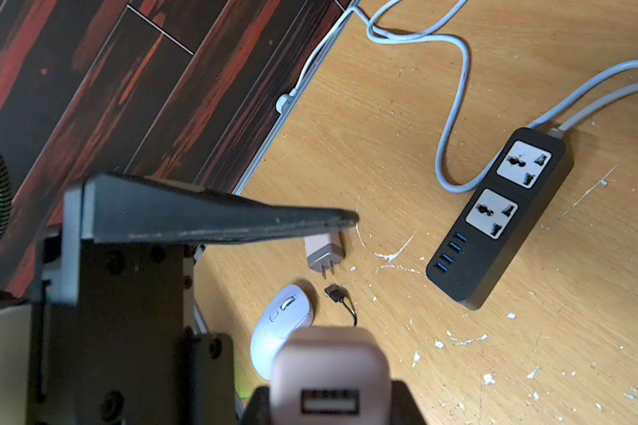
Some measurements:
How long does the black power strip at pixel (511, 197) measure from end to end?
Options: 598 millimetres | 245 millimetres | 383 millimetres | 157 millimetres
157 millimetres
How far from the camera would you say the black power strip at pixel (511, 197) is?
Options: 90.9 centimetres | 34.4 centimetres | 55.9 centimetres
34.4 centimetres
